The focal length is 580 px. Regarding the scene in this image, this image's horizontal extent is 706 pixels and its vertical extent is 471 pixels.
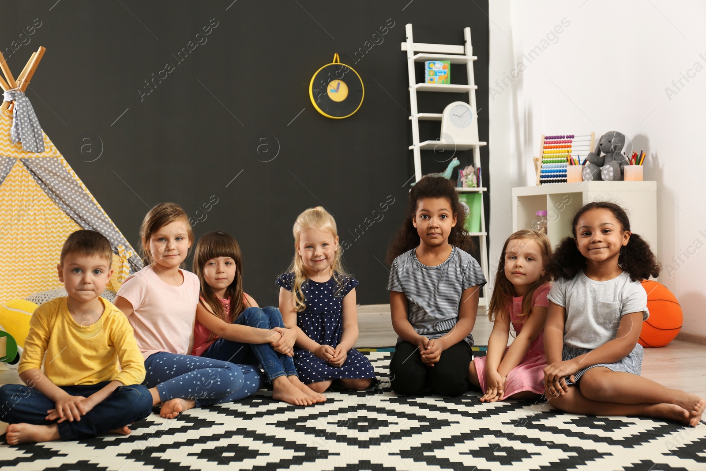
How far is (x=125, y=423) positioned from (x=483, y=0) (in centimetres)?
328

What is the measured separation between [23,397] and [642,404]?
52.7 inches

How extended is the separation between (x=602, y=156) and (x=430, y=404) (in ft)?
5.40

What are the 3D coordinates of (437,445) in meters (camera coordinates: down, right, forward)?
(0.41, 0.17, 1.15)

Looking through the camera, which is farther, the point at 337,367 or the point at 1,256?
the point at 1,256

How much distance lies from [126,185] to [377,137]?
4.64 ft

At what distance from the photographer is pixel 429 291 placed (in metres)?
1.67

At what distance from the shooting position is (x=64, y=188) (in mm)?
2514

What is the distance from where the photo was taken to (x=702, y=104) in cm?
227

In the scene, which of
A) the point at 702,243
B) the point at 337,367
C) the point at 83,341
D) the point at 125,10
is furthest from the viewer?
the point at 125,10

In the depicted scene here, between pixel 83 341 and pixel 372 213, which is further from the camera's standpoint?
pixel 372 213

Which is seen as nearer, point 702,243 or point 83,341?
point 83,341

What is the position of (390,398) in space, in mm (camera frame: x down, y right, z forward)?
(433, 100, 1541)

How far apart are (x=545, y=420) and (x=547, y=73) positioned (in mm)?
2519

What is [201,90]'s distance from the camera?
3166 mm

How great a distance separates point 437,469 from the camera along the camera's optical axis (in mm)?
1021

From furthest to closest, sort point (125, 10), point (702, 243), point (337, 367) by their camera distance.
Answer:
point (125, 10)
point (702, 243)
point (337, 367)

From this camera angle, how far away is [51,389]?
1.19 metres

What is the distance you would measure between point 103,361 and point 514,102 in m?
3.06

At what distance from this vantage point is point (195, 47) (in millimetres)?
3158

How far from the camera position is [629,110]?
2674 mm

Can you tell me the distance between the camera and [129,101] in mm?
3064

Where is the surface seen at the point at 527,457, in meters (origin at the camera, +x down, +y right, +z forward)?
(0.41, 0.32, 1.08)
